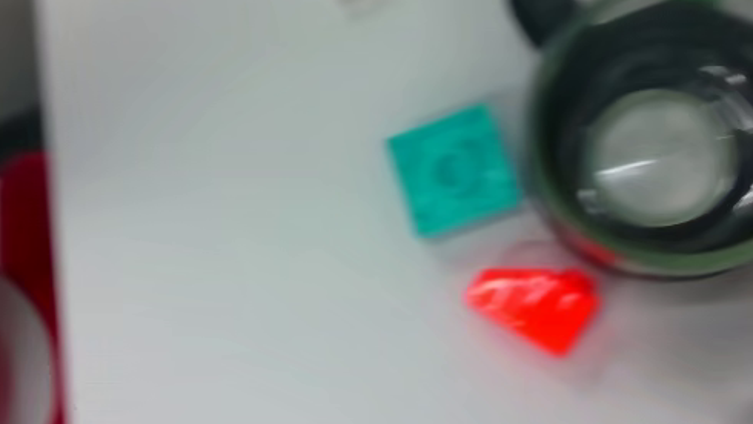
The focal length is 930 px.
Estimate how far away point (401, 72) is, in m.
0.29
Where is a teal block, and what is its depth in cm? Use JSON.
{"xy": [454, 168], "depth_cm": 28.0}
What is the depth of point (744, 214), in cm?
25.6
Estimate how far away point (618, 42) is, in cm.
26.2
